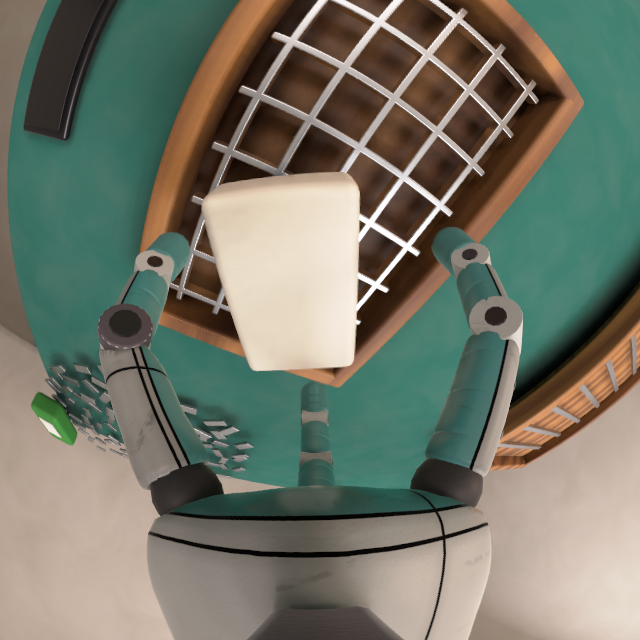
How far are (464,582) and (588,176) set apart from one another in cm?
25.8

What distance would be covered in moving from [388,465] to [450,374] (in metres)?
0.279

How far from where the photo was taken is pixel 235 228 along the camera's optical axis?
0.313 feet

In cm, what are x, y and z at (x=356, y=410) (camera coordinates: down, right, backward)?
(10.3, 4.1, -30.0)

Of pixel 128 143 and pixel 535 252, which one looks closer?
pixel 128 143

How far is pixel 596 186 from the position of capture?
0.123 meters

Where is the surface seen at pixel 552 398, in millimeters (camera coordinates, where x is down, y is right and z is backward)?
(90, 268, -229)

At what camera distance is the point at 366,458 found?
16.21 inches

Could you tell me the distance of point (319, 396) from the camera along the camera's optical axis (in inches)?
5.85

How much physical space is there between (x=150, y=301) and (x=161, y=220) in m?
0.071

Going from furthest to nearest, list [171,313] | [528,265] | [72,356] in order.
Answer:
[72,356], [528,265], [171,313]

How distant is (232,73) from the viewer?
0.078 m

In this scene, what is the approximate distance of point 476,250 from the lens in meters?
0.079

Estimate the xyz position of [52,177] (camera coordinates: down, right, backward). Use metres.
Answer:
(-0.102, -0.191, -0.110)

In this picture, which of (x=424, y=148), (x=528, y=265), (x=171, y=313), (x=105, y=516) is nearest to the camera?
(x=424, y=148)

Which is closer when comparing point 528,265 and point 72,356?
point 528,265

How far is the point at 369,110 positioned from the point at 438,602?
6.57 inches

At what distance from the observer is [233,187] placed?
9.3 cm

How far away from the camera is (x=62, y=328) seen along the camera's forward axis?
0.204 m

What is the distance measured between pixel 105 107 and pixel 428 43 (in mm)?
178

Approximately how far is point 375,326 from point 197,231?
0.119m

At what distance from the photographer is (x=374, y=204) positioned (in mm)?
132

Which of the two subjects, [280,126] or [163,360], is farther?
[163,360]
